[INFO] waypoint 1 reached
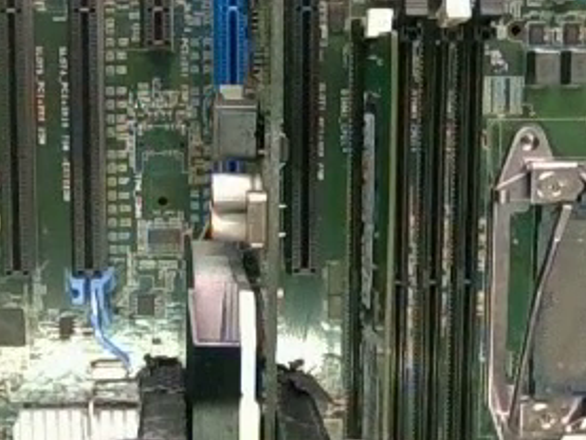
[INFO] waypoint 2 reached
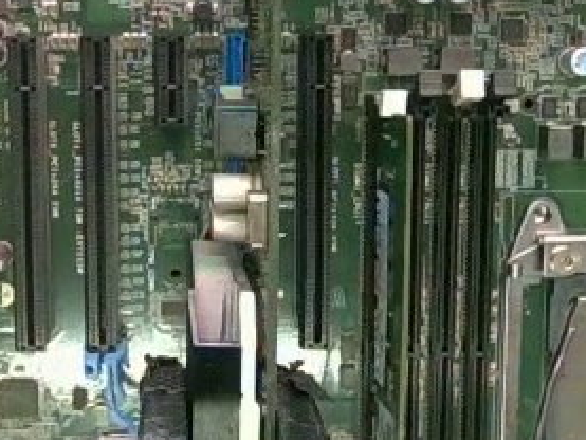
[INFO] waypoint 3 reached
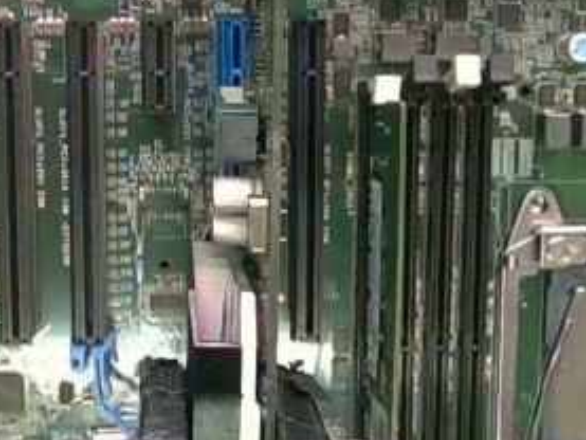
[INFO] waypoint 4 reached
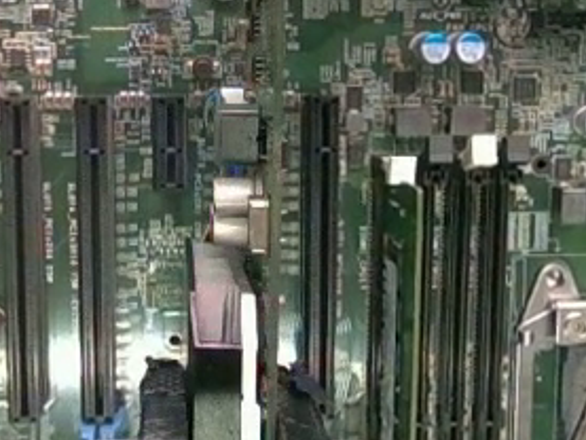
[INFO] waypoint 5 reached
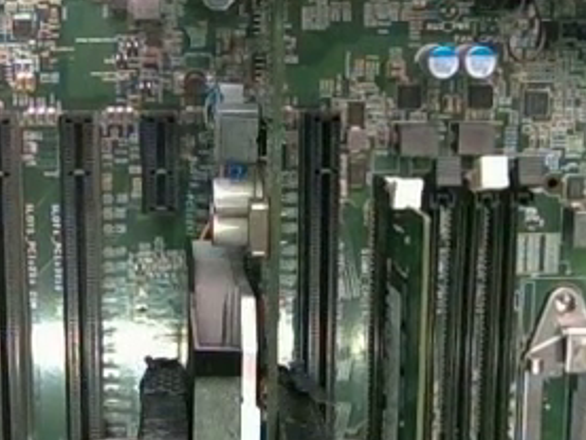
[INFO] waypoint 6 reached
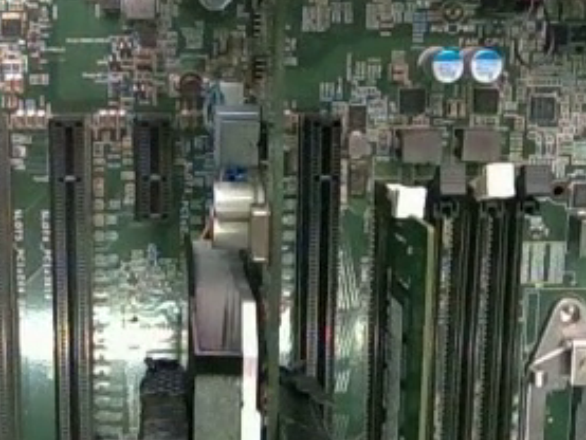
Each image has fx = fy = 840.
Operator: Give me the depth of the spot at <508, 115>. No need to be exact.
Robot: 22cm, roughly.
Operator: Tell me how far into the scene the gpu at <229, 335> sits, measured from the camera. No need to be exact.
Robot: It's 14cm away.
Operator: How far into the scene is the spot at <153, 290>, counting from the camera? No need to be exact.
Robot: Roughly 21cm.
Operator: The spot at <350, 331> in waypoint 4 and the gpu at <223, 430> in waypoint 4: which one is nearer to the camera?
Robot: The nearer one is the gpu at <223, 430> in waypoint 4.
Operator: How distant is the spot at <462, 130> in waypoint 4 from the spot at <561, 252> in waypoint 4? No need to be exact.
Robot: roughly 5cm
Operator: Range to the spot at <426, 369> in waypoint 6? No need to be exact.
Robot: Somewhere near 20cm.
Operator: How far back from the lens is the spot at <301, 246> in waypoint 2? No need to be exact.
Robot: The depth is 25cm.
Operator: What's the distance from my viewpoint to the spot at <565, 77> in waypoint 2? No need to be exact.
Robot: The camera is 25cm from the spot at <565, 77> in waypoint 2.
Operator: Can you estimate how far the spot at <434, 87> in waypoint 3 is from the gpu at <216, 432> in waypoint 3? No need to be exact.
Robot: They're about 13cm apart.
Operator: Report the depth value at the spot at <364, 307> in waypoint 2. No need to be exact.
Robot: Estimated at 25cm.
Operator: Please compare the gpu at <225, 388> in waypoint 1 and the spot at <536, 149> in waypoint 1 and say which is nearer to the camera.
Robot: the gpu at <225, 388> in waypoint 1
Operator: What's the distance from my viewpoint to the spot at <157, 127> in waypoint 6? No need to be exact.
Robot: Looks like 20cm.
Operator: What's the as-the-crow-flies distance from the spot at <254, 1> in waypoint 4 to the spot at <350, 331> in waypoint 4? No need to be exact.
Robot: 10cm or so.
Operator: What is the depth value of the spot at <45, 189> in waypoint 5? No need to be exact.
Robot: 21cm, roughly.
